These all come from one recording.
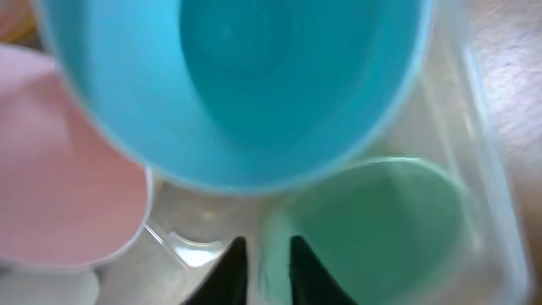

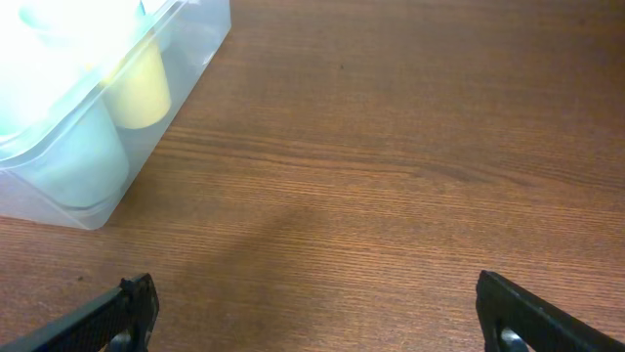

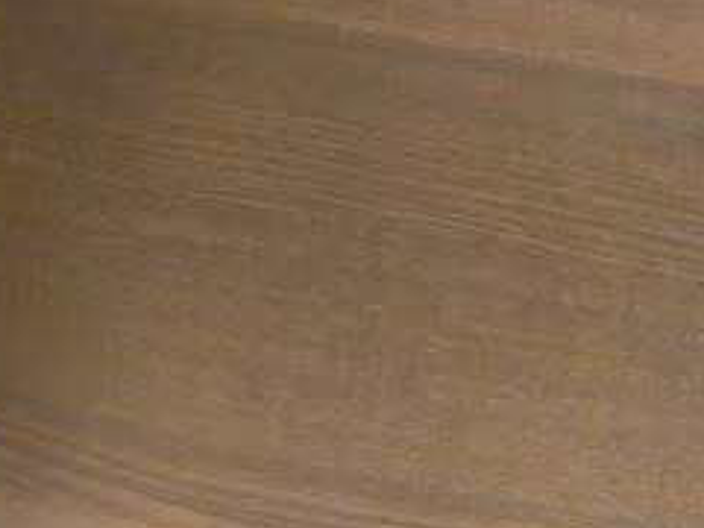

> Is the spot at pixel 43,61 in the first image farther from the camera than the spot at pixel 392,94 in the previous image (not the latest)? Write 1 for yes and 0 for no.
0
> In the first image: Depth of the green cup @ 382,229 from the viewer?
0.19 m
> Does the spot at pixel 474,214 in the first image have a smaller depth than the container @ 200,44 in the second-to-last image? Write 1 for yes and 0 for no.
1
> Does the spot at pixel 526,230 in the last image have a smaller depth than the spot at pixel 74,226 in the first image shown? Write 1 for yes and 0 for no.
0
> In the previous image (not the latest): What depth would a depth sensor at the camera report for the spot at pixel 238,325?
0.19 m
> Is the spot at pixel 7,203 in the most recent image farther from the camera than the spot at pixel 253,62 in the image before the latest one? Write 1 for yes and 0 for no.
1
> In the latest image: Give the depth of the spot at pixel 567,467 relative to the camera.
0.46 m
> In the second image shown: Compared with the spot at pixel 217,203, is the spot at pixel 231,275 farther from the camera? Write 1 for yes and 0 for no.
0
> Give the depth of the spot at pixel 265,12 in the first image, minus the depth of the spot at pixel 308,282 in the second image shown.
-0.07 m
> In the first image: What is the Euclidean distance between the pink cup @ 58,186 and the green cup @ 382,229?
0.19 m
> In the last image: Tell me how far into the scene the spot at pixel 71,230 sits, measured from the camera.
0.53 m
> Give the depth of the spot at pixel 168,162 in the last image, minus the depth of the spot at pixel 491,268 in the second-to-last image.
0.31 m
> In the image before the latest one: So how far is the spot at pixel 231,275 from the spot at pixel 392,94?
0.24 m
